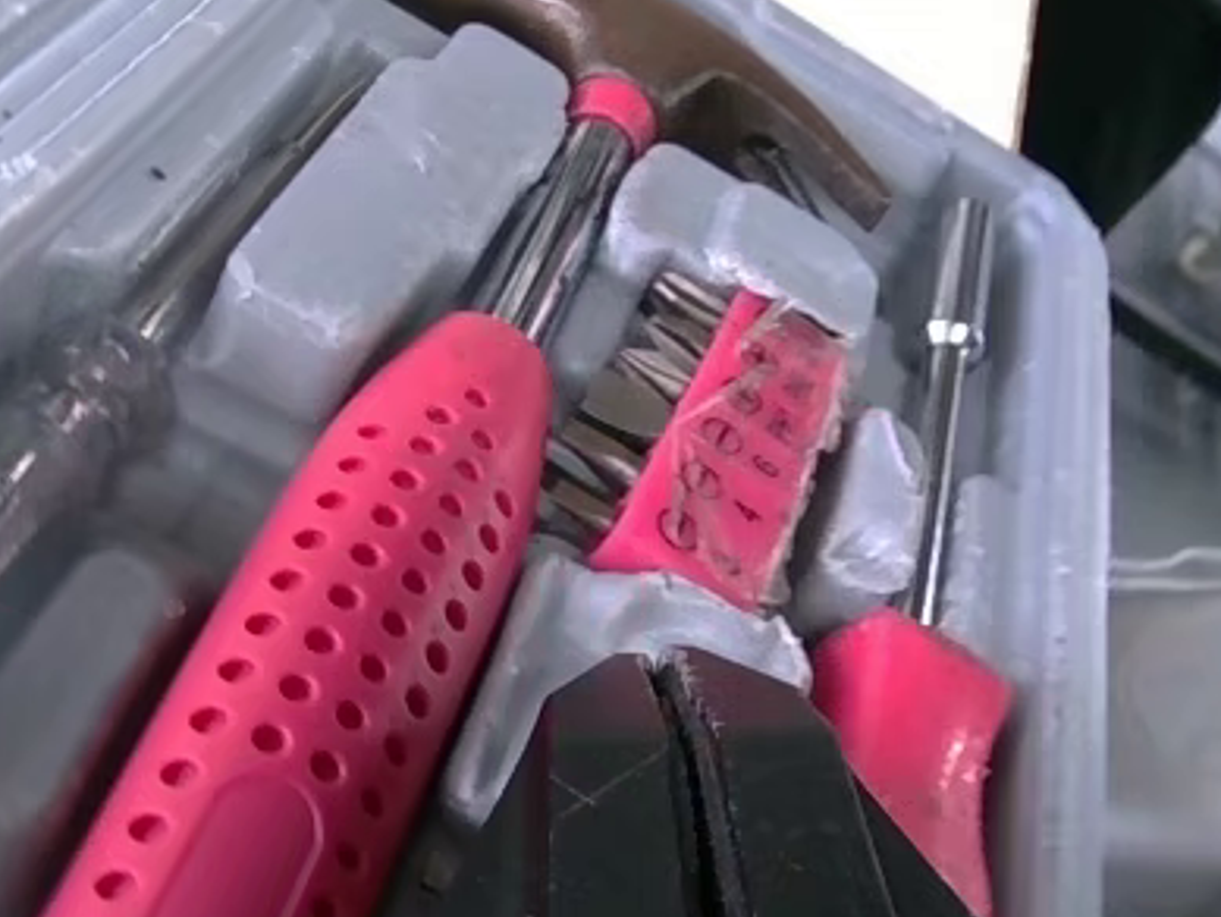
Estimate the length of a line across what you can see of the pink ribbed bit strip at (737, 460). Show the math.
Physical size ≈ 1.7 cm
Edge pixels: (666, 425), (807, 495)
Size in the image = sqrt((807 - 666)^2 + (495 - 425)^2) = 157 px
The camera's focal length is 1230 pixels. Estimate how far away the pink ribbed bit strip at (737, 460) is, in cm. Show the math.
Depth = focal length * physical size / size in the image = 1230 * 1.7 / 157 = 13.3 cm
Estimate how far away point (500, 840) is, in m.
0.076
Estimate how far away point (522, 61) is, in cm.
15.0
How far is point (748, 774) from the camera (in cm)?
7.3
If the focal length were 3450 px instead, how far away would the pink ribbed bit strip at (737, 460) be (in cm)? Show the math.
Depth = focal length * physical size / size in the image = 3450 * 1.7 / 157 = 37.4 cm
